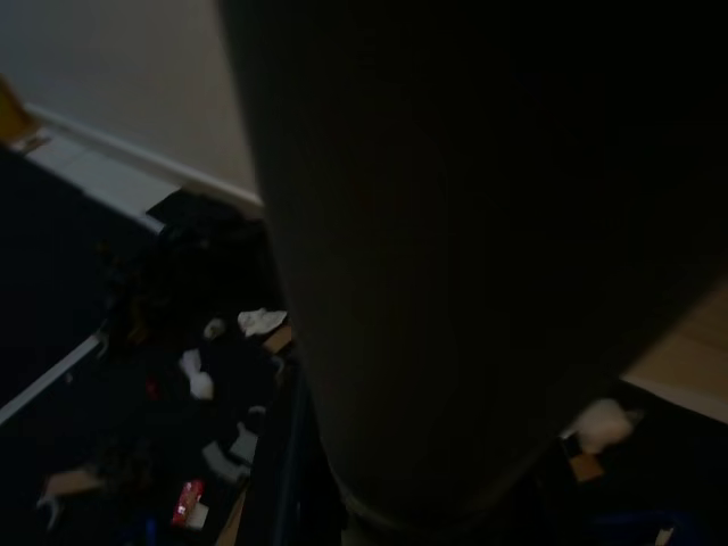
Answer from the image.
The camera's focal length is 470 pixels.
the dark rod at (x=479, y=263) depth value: 4 cm
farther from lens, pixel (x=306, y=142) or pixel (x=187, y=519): pixel (x=187, y=519)
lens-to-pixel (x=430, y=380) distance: 5 cm
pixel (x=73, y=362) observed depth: 97 cm
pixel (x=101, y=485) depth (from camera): 77 cm
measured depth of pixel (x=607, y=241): 4 cm
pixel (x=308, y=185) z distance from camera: 4 cm
